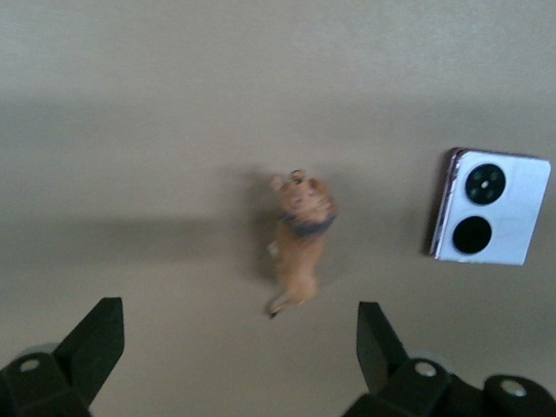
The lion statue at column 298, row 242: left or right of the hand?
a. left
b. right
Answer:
b. right
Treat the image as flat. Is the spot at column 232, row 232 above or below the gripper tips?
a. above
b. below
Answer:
a. above
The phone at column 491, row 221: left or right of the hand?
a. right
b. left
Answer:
a. right
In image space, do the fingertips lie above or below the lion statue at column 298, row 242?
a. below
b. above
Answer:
a. below
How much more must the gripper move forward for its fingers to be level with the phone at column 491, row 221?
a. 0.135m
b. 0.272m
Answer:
a. 0.135m
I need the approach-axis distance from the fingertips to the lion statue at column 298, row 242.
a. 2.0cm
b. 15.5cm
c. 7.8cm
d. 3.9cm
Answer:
c. 7.8cm
